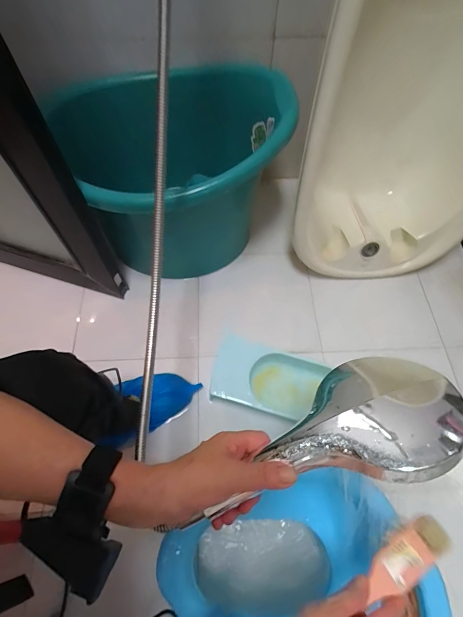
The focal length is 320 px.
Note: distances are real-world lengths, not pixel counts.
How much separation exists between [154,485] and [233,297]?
0.609 metres

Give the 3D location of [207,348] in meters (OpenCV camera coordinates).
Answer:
(-0.055, 0.094, 0.762)

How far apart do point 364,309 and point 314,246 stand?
0.208 metres

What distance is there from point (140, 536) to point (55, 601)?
0.155 m

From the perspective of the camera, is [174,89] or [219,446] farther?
[174,89]

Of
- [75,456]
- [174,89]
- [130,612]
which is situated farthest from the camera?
[174,89]

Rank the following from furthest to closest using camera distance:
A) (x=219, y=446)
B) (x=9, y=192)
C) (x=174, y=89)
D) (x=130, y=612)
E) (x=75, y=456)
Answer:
(x=174, y=89) > (x=9, y=192) > (x=130, y=612) > (x=219, y=446) > (x=75, y=456)

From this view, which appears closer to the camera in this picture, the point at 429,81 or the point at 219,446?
the point at 219,446

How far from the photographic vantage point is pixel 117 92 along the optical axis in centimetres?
64.9

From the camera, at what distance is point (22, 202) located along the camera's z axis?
2.054 feet

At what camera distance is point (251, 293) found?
2.745 ft

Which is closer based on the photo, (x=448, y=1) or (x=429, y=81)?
(x=448, y=1)

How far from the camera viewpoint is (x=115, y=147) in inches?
32.55

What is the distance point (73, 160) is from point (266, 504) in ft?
3.017

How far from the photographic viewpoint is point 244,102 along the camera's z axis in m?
0.788

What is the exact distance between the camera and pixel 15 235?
72.5 centimetres

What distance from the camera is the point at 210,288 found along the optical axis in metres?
0.848

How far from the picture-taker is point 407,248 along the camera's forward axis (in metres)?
0.800

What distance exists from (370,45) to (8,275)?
3.187ft

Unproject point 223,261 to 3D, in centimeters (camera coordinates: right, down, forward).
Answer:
(-2.3, -12.6, 86.2)

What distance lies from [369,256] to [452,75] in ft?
1.361

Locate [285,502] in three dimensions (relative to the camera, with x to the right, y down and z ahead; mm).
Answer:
(85, 307, 513)

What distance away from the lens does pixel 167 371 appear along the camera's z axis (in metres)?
0.754
